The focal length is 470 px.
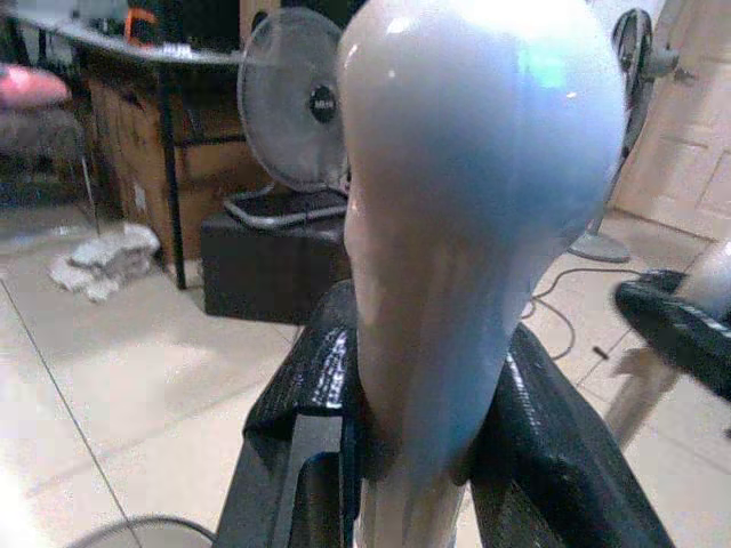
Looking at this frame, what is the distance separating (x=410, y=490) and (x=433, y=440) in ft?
0.046

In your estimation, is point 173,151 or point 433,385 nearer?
point 433,385

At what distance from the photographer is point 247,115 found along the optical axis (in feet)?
3.288

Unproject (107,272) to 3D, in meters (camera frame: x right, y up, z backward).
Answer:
(-0.748, 0.005, -1.319)

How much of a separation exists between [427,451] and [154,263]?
1.545 metres

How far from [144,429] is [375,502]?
1.009m

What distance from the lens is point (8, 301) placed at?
120.1 centimetres

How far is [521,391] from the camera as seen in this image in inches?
2.45

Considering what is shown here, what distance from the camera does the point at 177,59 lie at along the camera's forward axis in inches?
42.08

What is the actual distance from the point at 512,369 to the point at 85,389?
114.9 cm

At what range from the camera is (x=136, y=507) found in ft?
2.662

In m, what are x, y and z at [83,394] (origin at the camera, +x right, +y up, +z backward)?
(-0.611, -0.257, -0.986)

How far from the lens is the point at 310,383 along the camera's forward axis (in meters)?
0.062

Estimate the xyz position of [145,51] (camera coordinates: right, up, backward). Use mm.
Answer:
(-538, 531, -1104)

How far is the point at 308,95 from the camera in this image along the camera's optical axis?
1.090 metres

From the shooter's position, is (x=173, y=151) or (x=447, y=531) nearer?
(x=447, y=531)

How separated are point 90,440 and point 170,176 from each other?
2.127 feet

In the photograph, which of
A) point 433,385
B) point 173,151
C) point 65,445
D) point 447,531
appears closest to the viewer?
point 433,385

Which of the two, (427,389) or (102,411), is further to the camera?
(102,411)

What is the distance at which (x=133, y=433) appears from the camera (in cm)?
92.4

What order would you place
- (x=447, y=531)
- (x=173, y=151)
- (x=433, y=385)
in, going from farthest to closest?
(x=173, y=151)
(x=447, y=531)
(x=433, y=385)

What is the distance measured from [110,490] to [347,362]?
0.971 meters

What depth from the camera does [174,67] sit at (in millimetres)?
1125
